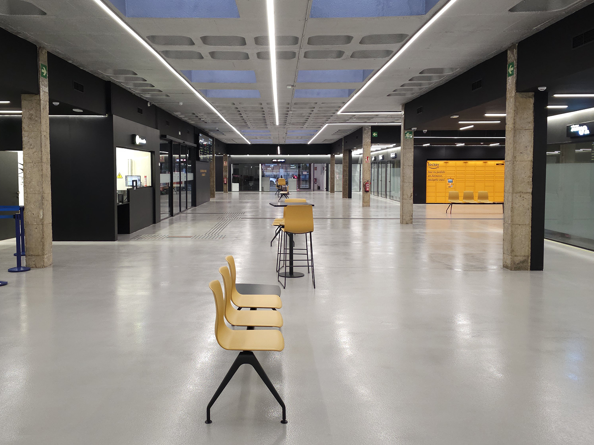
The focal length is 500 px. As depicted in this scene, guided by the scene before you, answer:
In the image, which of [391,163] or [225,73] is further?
[391,163]

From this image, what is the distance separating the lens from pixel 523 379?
373cm

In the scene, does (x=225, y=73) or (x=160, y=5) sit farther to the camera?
(x=225, y=73)

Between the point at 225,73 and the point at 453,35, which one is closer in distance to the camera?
the point at 453,35

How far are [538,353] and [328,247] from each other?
609cm

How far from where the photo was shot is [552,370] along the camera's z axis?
3929 mm

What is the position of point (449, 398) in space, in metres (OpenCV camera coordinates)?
(1.00, 1.16, 3.36)

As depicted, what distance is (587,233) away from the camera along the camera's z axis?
10523mm

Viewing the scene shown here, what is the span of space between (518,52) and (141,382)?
7.19 m

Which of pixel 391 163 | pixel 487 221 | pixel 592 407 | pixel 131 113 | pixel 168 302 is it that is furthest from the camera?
pixel 391 163

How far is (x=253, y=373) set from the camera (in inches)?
147

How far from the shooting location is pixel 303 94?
42.8 ft

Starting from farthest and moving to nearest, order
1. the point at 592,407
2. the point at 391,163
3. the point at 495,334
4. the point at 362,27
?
1. the point at 391,163
2. the point at 362,27
3. the point at 495,334
4. the point at 592,407

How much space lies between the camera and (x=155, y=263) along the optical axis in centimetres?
827

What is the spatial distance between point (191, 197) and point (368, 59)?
13.6m

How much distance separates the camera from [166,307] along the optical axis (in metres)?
5.52

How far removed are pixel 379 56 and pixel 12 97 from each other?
20.0 feet

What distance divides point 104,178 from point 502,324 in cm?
856

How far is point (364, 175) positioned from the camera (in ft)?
70.0

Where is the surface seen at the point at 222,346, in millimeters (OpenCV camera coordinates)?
(-443, 736, 2932)

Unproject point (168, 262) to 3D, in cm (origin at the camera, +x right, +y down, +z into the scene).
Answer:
(-219, 68, 836)

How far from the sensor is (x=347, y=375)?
145 inches

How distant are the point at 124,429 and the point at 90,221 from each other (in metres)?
8.78
